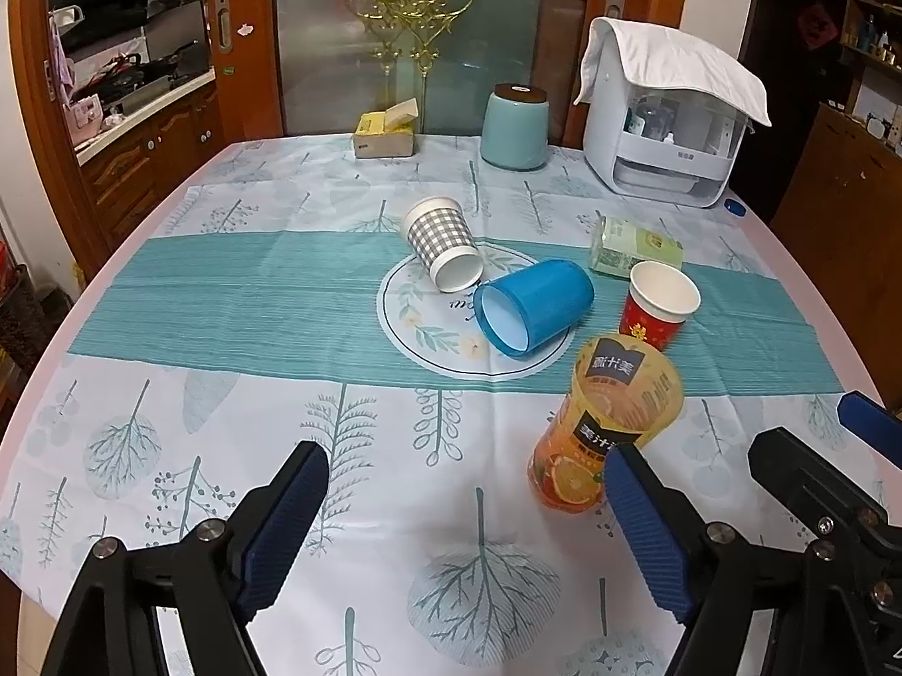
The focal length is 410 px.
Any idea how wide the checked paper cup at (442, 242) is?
Roughly 2.3 inches.
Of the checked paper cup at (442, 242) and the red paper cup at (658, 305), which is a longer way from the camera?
The checked paper cup is further away.
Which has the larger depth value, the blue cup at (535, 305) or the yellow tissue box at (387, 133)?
It would be the yellow tissue box.
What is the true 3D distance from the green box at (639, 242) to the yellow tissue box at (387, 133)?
Around 17.5 inches, point to point.
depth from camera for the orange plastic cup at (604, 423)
7.4 inches.
